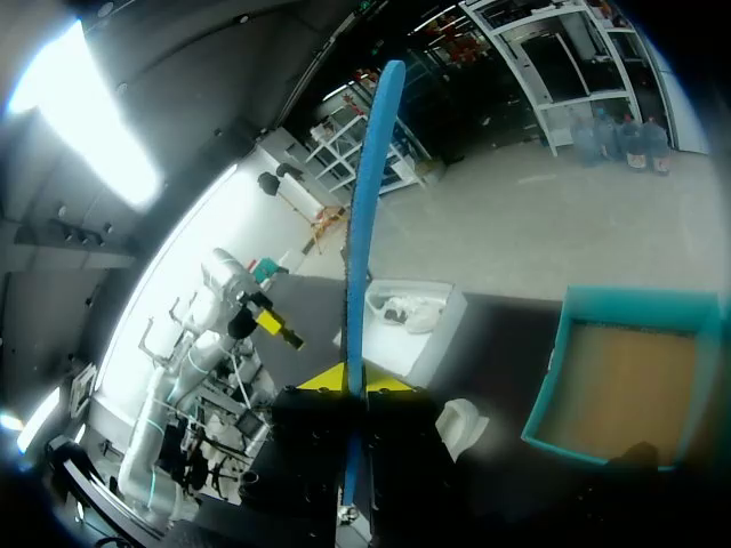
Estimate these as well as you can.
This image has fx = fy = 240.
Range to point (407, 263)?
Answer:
8.4 ft
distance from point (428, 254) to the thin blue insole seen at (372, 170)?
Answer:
8.0 ft
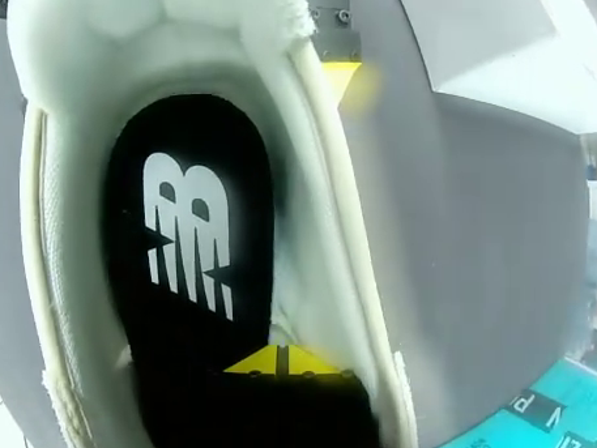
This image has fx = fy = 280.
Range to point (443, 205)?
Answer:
0.5 ft
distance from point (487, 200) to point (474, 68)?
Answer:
0.3 ft
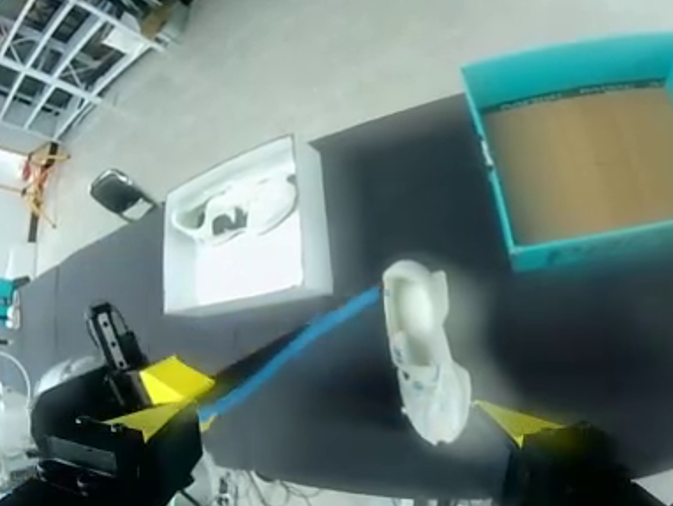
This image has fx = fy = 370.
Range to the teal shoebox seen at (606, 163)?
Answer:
1.6 ft
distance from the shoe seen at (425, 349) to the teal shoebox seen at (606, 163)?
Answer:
1.4 ft
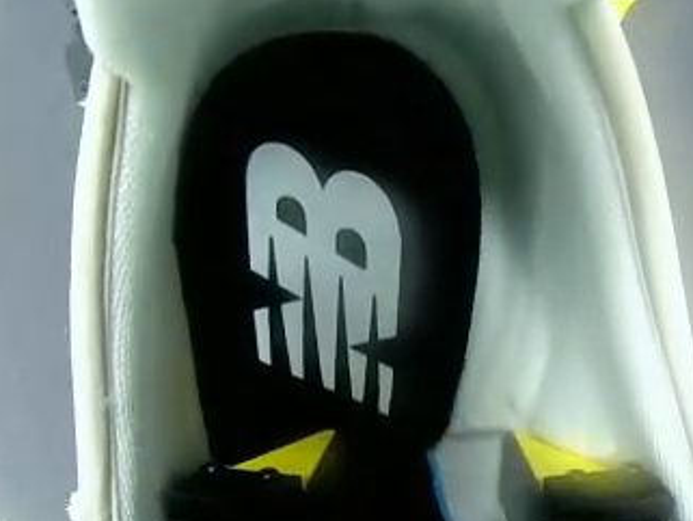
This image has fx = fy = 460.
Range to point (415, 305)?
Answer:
0.4 ft
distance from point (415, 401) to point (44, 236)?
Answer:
0.5 ft
